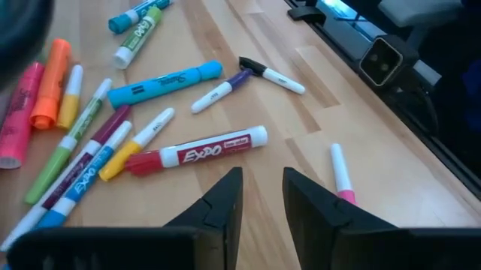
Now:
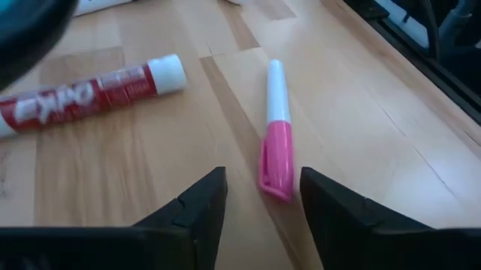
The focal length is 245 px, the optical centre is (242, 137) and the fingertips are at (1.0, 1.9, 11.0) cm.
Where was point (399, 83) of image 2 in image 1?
[415, 158]
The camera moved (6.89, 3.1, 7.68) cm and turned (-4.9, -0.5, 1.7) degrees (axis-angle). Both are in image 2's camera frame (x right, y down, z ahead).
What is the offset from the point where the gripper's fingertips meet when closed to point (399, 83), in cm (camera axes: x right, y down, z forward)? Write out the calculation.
In image 1: (415, 158)
Lens distortion: small
With the camera's turn undone = (415, 158) rotated by (4.9, 0.5, -1.7) degrees = (418, 132)
Disparity in y = 132 - 83 = 49 px
Pixels from centre = 132 - 137 = -5 px
Depth = (focal length * move down - pixels from centre * move ahead) / disparity = (245 * 3.1 - (-5) * 7.68) / 49 = (759.5 - (-38.4)) / 49 = 797.9 / 49 = 16.3 cm
Right of the camera ~ 10.6 cm
Down from the camera ~ -3.6 cm
Offset = (right, down, depth) - fingertips = (10.6, -3.6, 16.3) - (1.0, 1.9, 11.0) = (9.6, -5.5, 5.3) cm
Would the fingertips close on that exact spot? no
